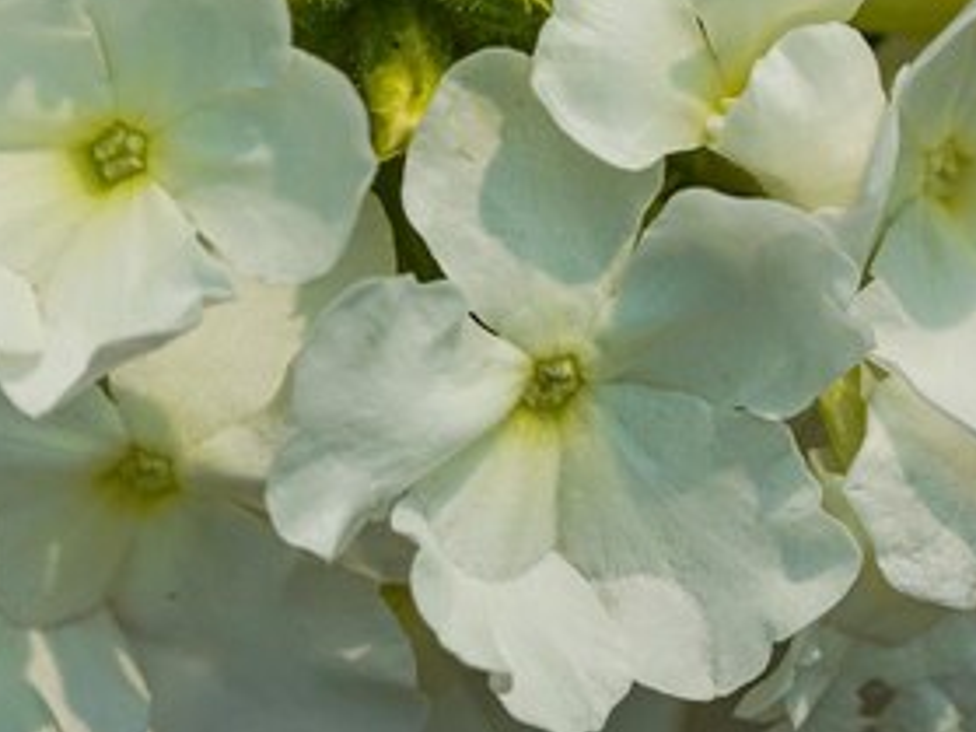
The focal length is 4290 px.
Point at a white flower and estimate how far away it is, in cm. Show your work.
Location: (578, 411)
Opposite edges: (446, 82), (697, 698)
Size in the image = √((697 - 446)² + (698 - 82)²) = 665 px
Actual size ≈ 2.0 cm
Distance from the camera = focal length · actual size / size in the image = 4290 · 2.0 / 665 = 12.9 cm
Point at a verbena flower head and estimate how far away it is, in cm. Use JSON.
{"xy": [372, 1], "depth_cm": 14.2}
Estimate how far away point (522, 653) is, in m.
0.131
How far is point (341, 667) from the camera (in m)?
0.138
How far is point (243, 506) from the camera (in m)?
0.138
